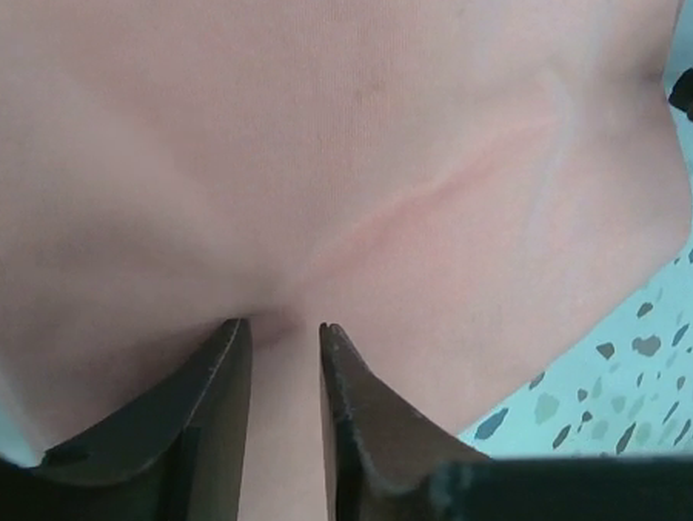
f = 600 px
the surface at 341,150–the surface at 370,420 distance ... 74 millimeters
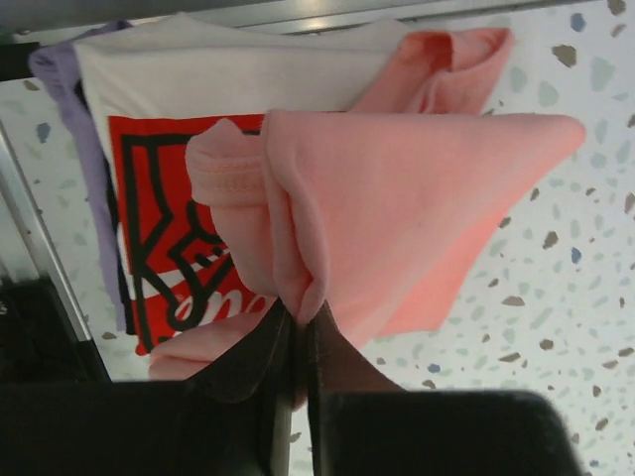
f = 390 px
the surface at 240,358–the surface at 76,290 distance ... 320 millimeters
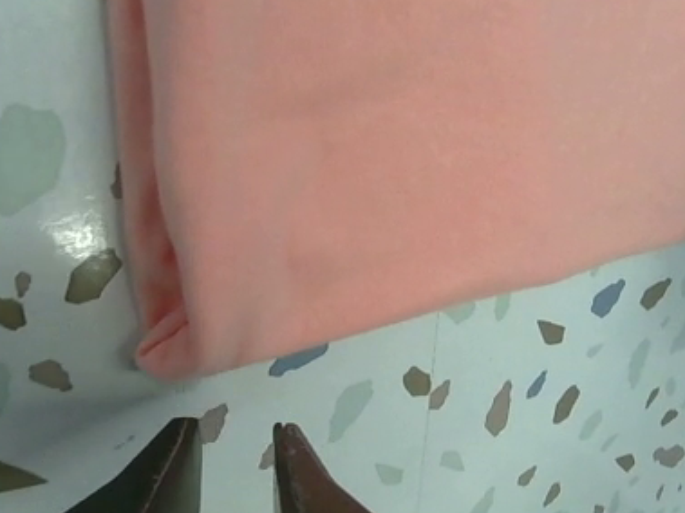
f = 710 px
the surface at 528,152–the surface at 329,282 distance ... 68 millimeters
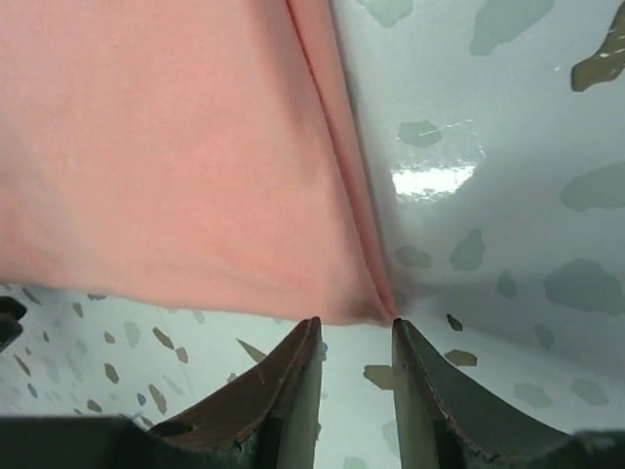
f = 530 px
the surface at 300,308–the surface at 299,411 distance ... 75 millimeters
